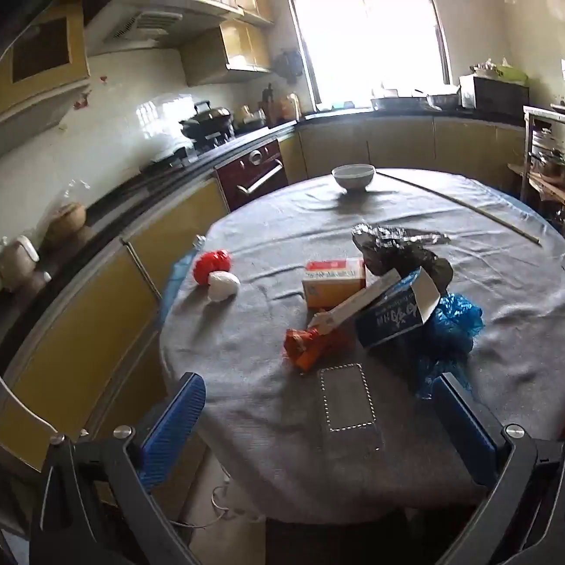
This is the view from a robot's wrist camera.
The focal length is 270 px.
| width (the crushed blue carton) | 47 millimeters. |
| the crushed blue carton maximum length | 105 millimeters. |
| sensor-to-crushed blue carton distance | 241 millimeters. |
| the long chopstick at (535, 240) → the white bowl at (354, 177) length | 457 millimeters. |
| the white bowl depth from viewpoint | 627 millimeters. |
